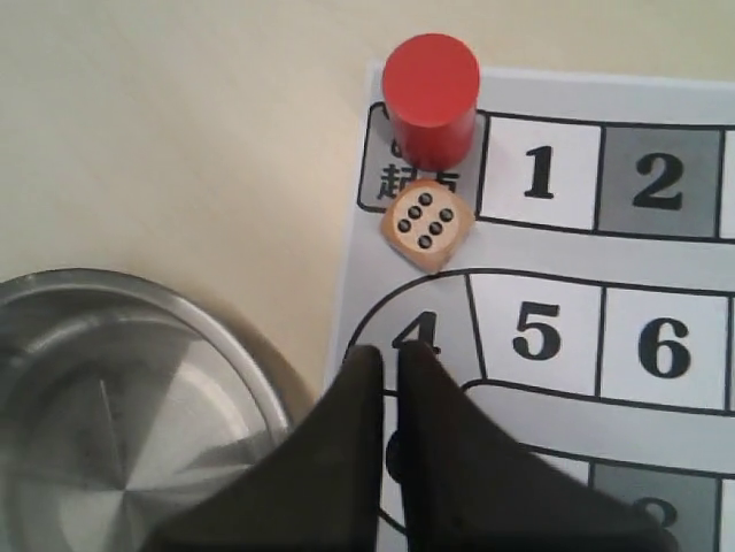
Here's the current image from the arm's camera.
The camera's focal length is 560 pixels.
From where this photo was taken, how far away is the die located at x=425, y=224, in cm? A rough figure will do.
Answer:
21 centimetres
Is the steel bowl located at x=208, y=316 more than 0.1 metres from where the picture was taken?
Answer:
yep
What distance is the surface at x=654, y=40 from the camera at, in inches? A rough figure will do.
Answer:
10 inches
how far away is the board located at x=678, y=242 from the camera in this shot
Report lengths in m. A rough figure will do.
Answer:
0.23 metres
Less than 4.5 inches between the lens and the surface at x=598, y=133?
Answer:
nope
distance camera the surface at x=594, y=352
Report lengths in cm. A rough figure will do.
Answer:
23 centimetres
